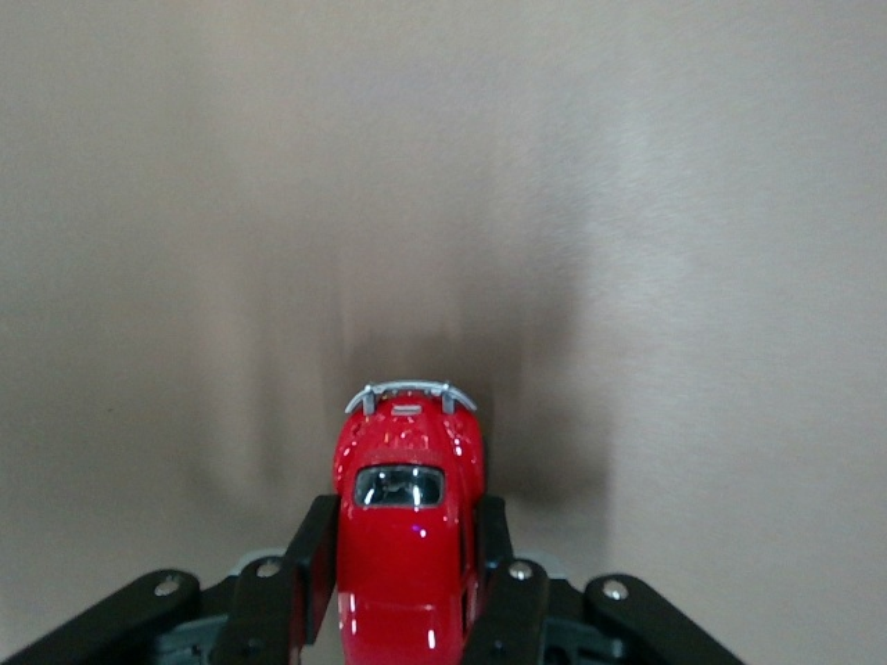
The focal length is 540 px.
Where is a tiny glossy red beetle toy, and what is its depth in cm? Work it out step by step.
Pixel: (405, 534)
Endpoints: (338, 522), (476, 522)
Apparent size = 476 - 338 = 138 px
Actual size: about 3.6 cm
Distance from the camera = focal length * actual size / apparent size = 540 * 3.6 / 138 = 14.1 cm
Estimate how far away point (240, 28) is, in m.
0.16
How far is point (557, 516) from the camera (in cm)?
16.5
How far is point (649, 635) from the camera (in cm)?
9.5
